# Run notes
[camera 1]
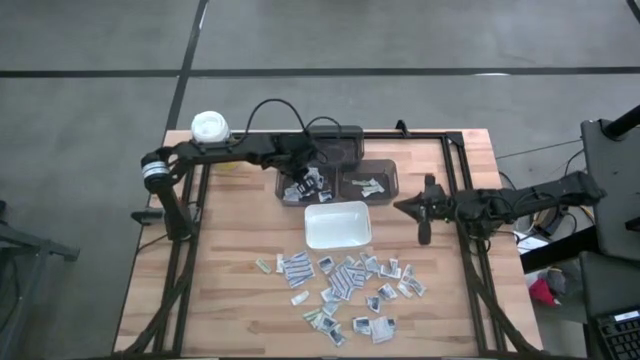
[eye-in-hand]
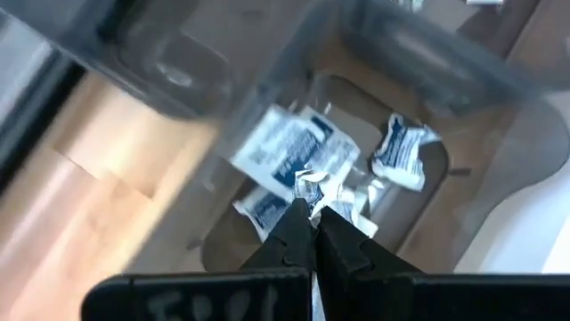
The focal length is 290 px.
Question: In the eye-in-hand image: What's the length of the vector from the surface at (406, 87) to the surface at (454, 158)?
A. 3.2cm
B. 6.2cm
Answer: B

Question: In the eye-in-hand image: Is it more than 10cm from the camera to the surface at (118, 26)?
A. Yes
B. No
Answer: A

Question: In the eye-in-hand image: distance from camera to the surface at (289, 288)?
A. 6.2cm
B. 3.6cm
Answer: B

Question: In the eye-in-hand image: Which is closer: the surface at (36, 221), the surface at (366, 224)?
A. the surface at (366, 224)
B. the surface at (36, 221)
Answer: A

